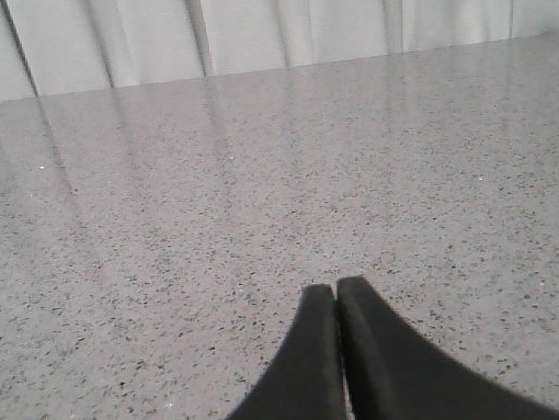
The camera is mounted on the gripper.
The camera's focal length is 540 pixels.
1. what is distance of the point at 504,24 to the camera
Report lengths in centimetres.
About 70.1 centimetres from the camera.
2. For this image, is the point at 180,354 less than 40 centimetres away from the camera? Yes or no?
Yes.
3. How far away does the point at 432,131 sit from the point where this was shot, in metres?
Approximately 0.472 metres.
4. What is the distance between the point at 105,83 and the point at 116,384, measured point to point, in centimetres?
57.2 centimetres or so.
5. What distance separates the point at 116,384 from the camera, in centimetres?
Roughly 24.6 centimetres from the viewpoint.
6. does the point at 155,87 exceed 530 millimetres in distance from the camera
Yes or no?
Yes.
